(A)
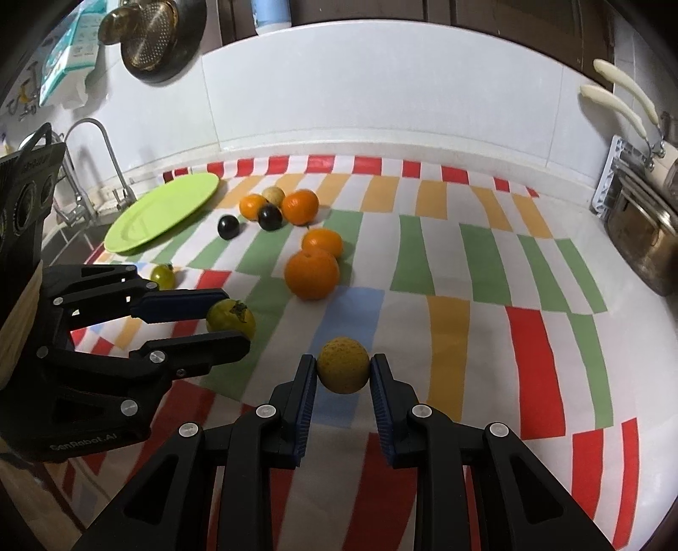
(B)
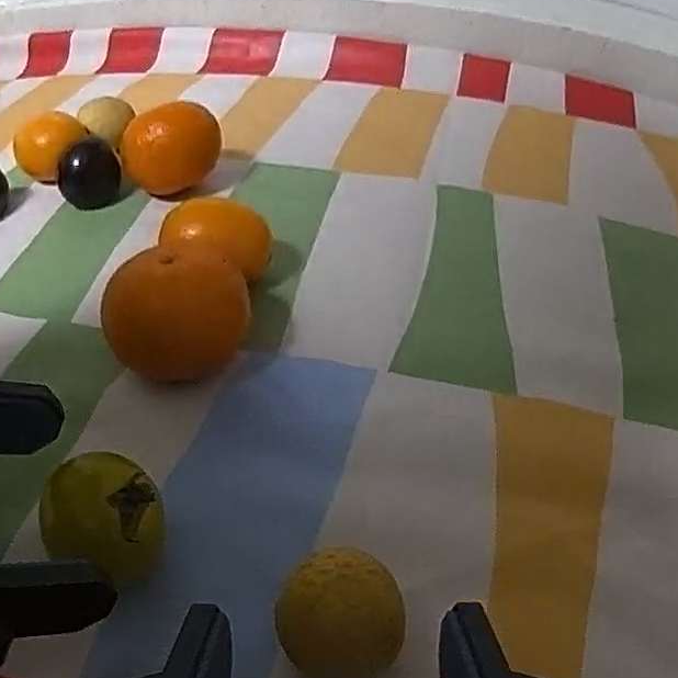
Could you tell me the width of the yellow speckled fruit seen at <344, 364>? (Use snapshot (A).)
2.4 centimeters
